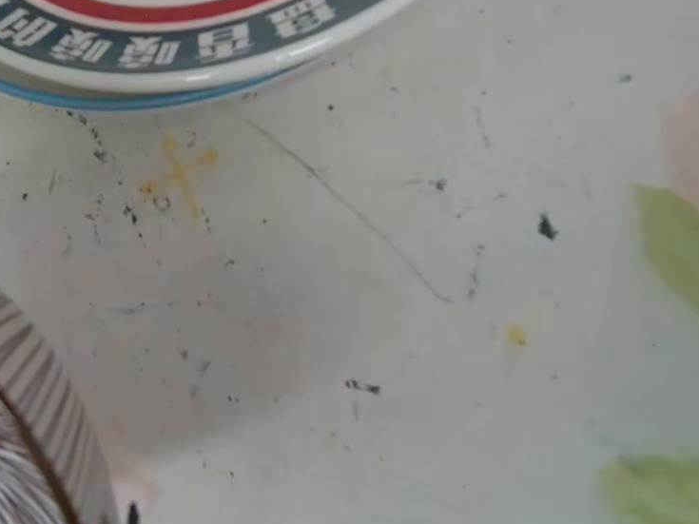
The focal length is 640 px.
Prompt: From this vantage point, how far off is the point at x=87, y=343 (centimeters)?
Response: It's 17.9 centimeters away.

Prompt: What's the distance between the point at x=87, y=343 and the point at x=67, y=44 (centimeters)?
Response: Around 8.3 centimeters.

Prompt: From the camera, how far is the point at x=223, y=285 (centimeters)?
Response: Close to 18.4 centimeters.

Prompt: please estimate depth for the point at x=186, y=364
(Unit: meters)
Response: I'd estimate 0.180 meters.

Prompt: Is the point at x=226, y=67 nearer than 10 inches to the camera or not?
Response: yes

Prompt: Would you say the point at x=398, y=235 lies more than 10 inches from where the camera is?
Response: no

